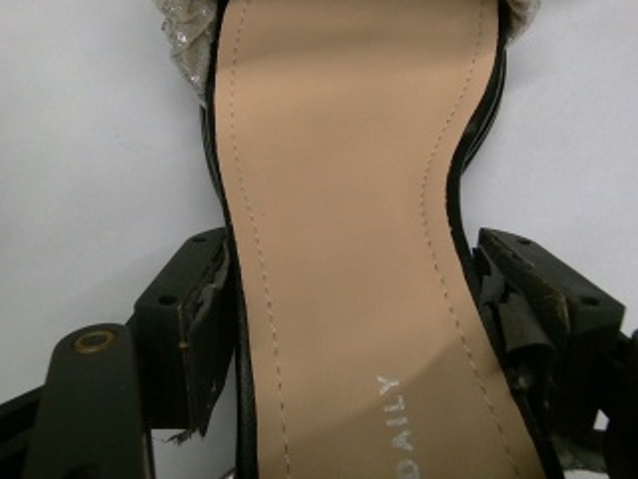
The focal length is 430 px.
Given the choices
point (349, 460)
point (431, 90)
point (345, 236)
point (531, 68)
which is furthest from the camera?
point (531, 68)

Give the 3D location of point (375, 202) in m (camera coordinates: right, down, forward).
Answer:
(0.013, -0.008, 0.097)

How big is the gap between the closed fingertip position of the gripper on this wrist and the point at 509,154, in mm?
59

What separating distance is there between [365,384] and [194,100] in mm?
97

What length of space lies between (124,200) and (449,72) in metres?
0.096

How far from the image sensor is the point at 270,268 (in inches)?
3.12

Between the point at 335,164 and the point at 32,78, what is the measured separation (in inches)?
3.82

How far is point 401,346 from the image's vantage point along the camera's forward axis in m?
0.076

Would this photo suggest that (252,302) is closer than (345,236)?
Yes

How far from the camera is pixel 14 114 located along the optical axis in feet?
0.410

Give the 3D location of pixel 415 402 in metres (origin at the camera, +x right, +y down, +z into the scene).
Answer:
(0.016, 0.027, 0.071)

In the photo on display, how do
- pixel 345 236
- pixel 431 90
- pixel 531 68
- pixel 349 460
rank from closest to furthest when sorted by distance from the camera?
pixel 349 460, pixel 345 236, pixel 431 90, pixel 531 68

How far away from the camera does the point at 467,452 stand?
0.059 m

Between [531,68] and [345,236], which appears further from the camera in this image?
[531,68]

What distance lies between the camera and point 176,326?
66 millimetres

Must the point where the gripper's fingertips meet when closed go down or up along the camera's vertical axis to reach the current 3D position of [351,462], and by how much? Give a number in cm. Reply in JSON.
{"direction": "down", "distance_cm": 2.7}

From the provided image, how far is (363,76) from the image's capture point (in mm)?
114

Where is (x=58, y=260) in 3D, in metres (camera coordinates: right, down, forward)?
(-0.070, 0.006, 0.116)

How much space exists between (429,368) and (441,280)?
0.017 metres

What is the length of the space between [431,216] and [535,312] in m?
0.030

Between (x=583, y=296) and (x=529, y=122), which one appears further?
(x=529, y=122)

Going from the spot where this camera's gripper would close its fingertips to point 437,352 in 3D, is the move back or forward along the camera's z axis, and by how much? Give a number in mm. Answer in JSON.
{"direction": "back", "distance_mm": 37}

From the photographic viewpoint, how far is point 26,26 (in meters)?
0.132

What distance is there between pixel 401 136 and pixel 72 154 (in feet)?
0.301

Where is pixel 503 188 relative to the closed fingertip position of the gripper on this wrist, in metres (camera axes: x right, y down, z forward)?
(0.044, -0.022, 0.013)

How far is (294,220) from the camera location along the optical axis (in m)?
0.093

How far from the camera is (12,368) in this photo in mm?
109
